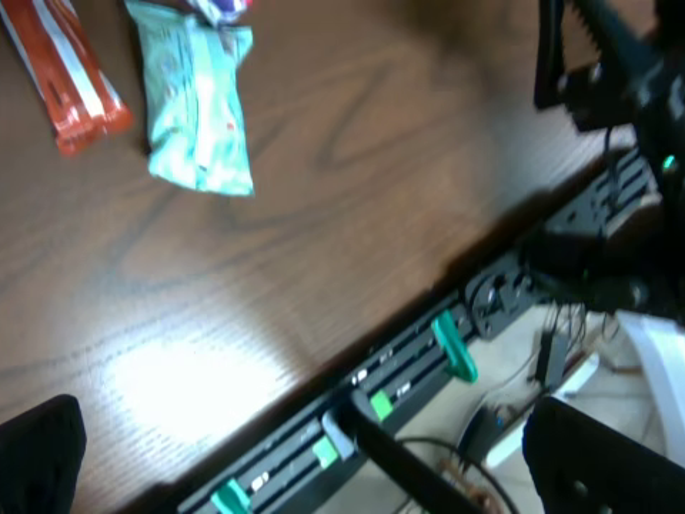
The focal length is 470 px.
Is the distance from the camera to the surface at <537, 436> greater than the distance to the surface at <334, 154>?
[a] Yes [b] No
[b] No
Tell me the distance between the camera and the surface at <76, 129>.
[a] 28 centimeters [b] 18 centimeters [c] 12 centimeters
[a] 28 centimeters
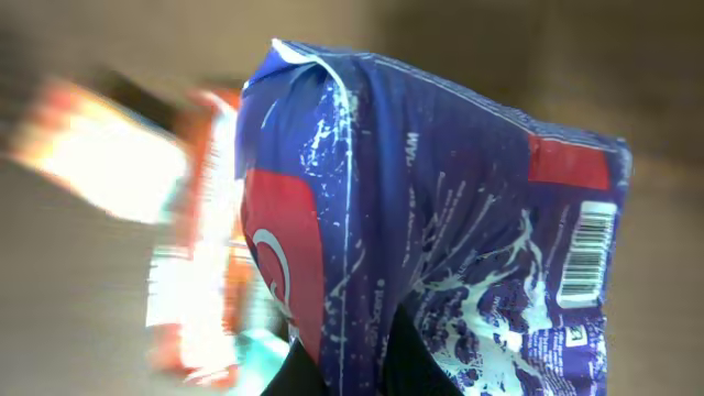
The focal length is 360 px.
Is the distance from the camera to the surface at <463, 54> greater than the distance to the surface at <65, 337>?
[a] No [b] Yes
[a] No
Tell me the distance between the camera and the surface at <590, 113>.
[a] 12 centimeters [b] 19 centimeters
[b] 19 centimeters
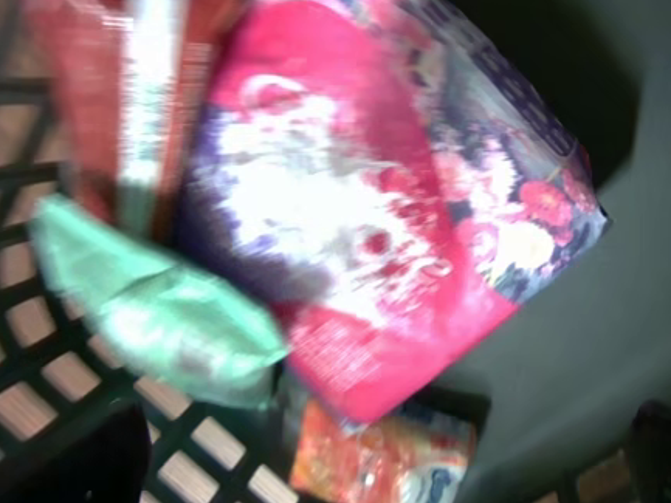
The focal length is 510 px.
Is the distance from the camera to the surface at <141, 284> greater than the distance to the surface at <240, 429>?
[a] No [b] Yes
[a] No
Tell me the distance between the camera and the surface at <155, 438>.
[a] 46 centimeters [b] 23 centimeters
[b] 23 centimeters
